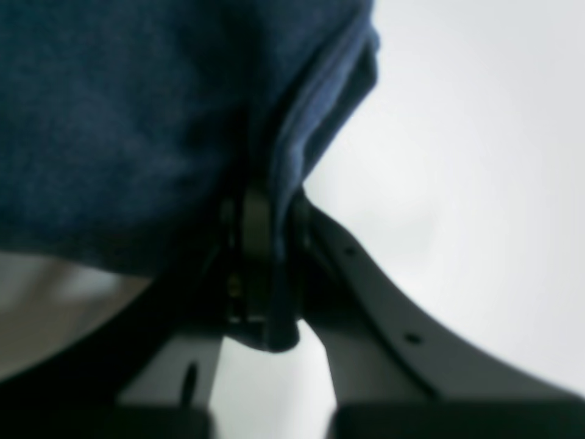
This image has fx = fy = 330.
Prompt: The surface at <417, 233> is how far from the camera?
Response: 18.0 centimeters

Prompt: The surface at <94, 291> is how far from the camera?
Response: 13.1 centimeters

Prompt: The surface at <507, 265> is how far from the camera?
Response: 20.4 centimeters

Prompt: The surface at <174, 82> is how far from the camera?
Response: 11.4 centimeters

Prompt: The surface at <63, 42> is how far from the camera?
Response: 10.4 centimeters

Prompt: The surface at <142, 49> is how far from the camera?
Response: 11.1 centimeters

